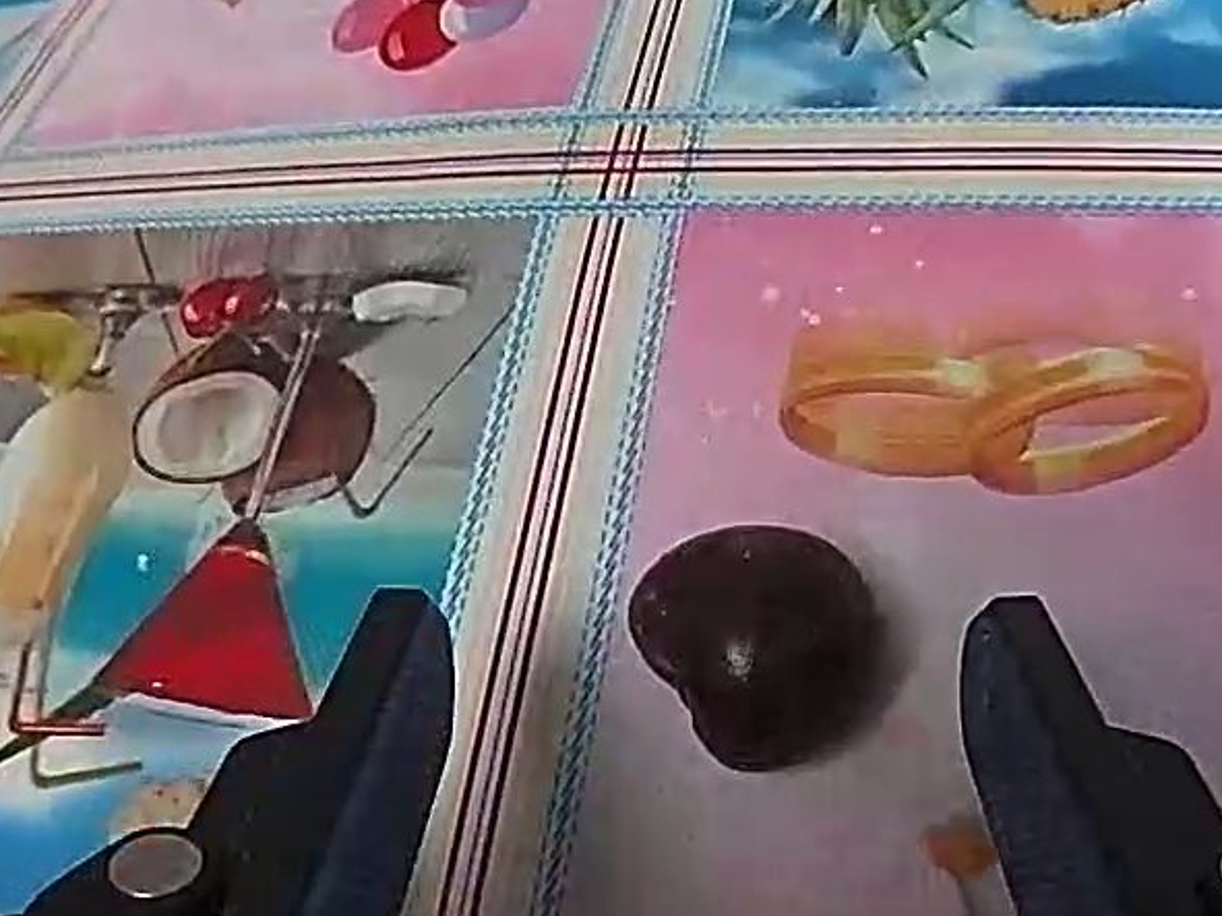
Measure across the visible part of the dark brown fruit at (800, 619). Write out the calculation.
Actual size ≈ 2.4 cm
Edges: (680, 703), (866, 574)
Size in the image = √((866 - 680)² + (703 - 574)²) = 226 px
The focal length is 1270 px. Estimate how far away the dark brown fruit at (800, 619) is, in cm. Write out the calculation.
Distance from the camera = focal length · actual size / size in the image = 1270 · 2.4 / 226 = 13.5 cm
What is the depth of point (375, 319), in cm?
18.6
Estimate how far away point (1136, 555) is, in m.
0.142
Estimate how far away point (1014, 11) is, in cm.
20.6
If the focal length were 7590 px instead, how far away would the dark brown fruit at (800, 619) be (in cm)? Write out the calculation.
Distance from the camera = focal length · actual size / size in the image = 7590 · 2.4 / 226 = 80.6 cm
